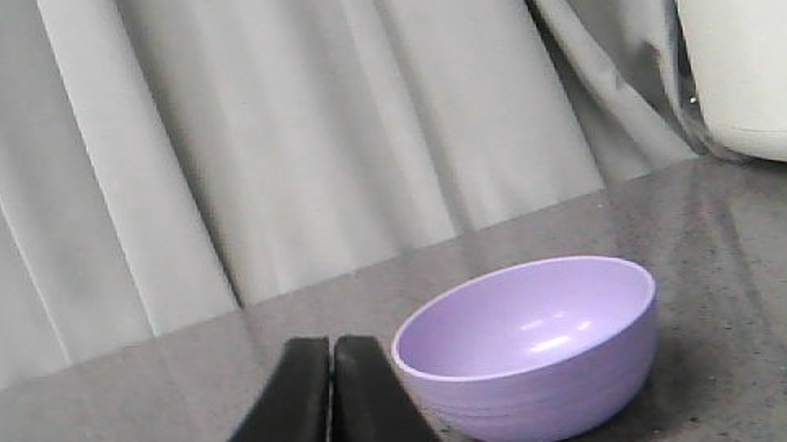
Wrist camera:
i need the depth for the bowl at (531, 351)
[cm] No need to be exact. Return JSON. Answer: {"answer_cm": 46}
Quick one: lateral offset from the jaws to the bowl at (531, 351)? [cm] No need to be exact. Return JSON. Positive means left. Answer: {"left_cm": -12}
